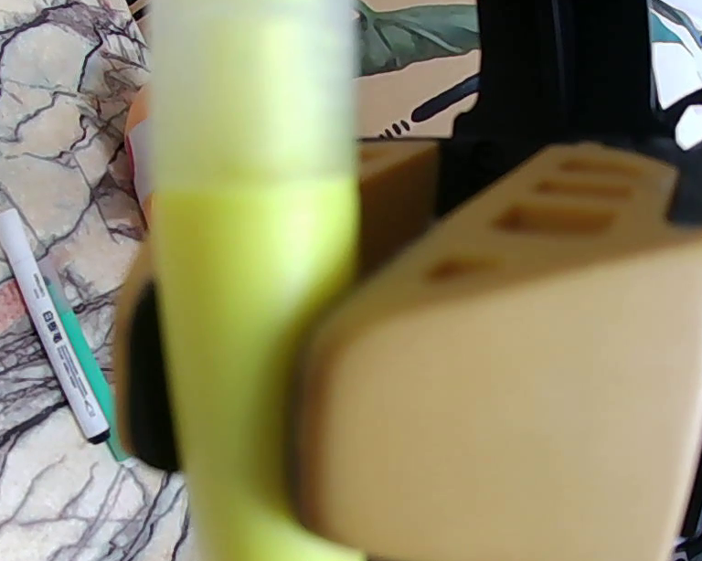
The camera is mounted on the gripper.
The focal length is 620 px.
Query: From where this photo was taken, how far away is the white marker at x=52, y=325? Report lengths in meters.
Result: around 0.314 m
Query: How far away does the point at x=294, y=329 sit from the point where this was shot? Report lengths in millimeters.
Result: around 39 mm
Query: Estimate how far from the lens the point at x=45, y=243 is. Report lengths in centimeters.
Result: around 34.5 cm
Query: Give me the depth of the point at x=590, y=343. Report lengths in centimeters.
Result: around 4.1 cm
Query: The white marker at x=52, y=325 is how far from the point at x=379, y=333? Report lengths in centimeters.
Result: around 32.4 cm
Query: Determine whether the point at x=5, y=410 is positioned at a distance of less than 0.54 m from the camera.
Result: yes
